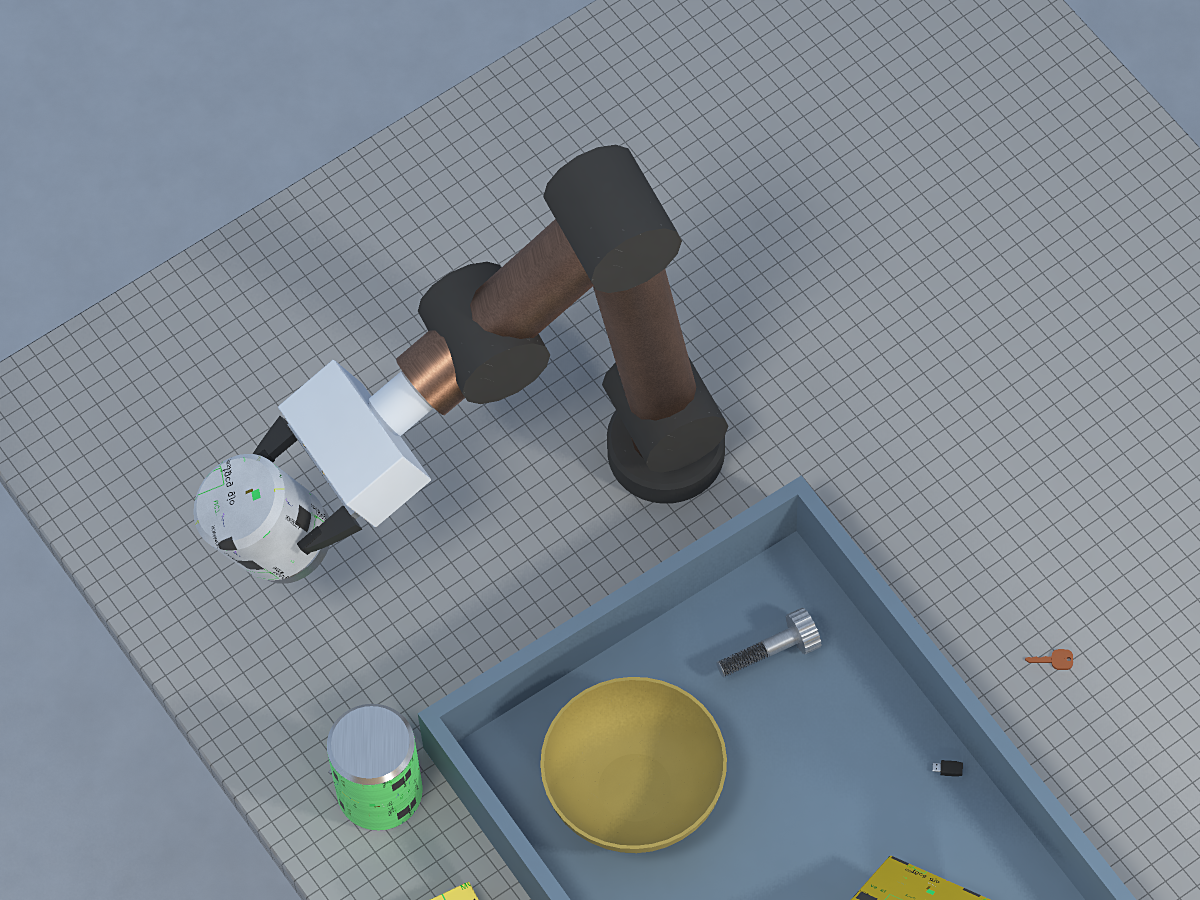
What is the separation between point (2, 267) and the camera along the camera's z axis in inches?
178.29

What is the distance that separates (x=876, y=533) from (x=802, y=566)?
0.244 feet

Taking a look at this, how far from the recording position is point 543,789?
3.50 meters

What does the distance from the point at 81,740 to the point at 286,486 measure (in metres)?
1.00

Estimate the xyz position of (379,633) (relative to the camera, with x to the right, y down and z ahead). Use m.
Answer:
(-0.194, 0.162, 3.573)

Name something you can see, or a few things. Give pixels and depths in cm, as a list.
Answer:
- plug (948, 768): 348.8 cm
- key (1055, 659): 354.0 cm

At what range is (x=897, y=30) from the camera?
384.9 cm

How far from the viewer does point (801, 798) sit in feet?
11.44

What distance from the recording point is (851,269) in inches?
146.84

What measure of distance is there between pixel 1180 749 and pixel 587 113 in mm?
832

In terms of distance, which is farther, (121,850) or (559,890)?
(121,850)

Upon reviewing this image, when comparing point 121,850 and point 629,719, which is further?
point 121,850

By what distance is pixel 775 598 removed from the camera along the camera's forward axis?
3575 millimetres

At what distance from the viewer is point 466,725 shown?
350.2 cm

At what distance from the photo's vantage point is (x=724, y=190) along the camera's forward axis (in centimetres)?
377.2

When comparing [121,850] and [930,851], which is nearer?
[930,851]

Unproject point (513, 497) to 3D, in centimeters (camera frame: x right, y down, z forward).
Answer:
(-7.7, 4.3, 363.1)

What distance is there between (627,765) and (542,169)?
612 millimetres
